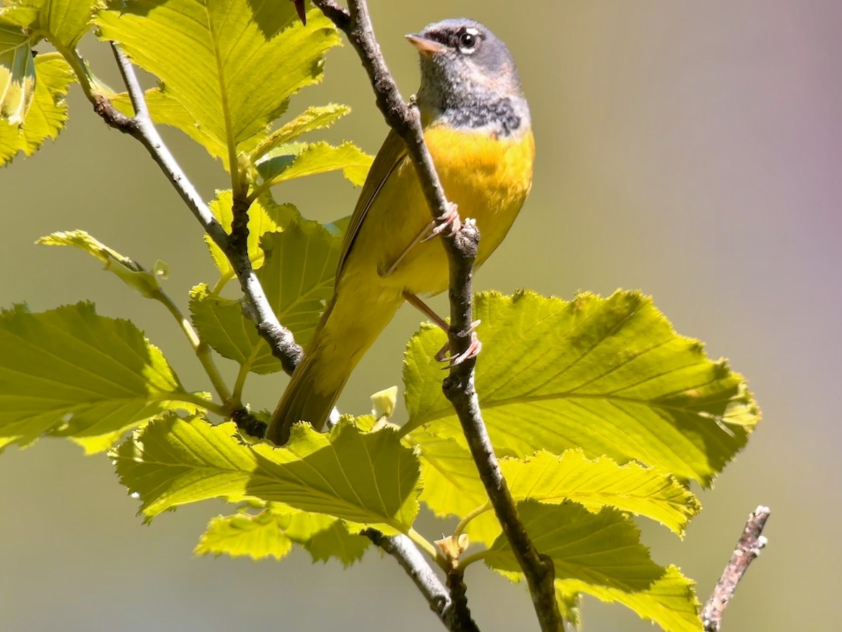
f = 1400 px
the bird z-depth: 38 cm.
size winner the green leaf at (590,385) or the bird: The bird.
the green leaf at (590,385) camera depth: 30 cm.
